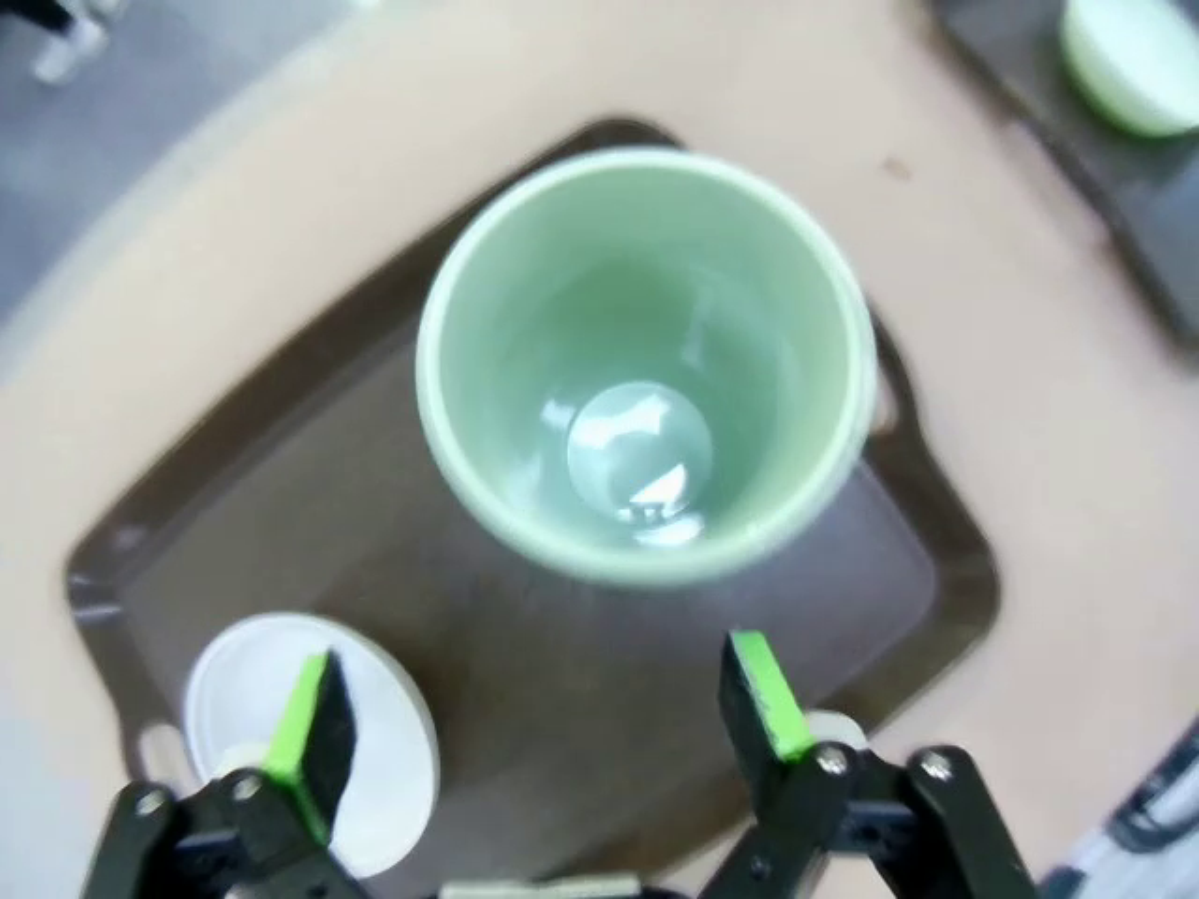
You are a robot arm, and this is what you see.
Relative to the camera, where is the pale green cup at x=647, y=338? Axes are x right, y up, z backward; units are meters.
=> 0.021, 0.043, -0.228
